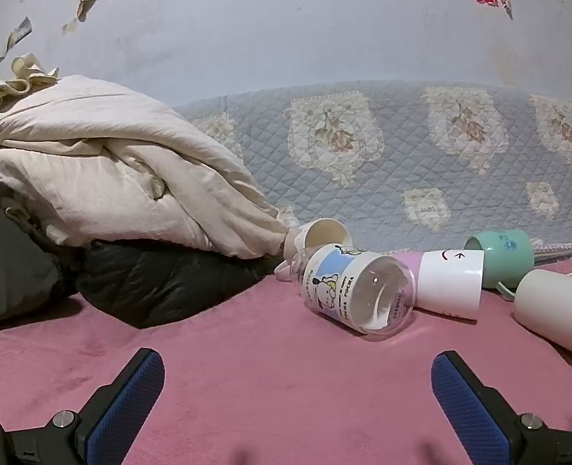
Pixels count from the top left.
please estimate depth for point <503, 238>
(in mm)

about 374 mm

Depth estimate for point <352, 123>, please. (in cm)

about 60.6 cm

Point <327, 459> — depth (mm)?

about 148 mm

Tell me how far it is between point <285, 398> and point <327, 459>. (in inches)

about 2.6 in

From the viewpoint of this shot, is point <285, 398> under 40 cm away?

yes

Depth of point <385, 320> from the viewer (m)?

about 0.287 m

